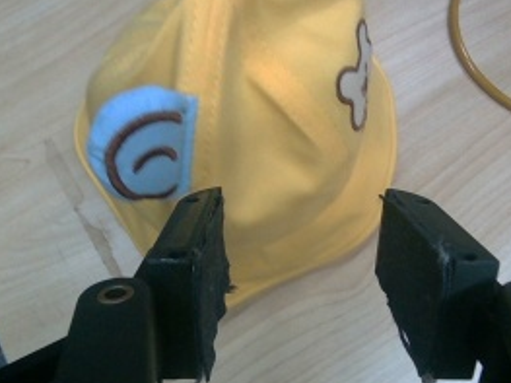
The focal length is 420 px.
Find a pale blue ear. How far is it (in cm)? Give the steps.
Pixel: (142, 129)
Endpoints: (135, 198), (146, 86)
Span in pixels = sqrt((146 - 135)^2 + (198 - 86)^2) = 113 px
Physical span ≈ 3.9 cm
Depth = focal length * physical span / span in pixels = 420 * 3.9 / 113 = 14.5 cm
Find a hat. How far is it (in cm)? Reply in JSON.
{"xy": [239, 100], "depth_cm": 17.0}
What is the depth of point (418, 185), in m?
0.26
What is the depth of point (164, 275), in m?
0.08
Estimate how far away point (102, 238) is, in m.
0.27
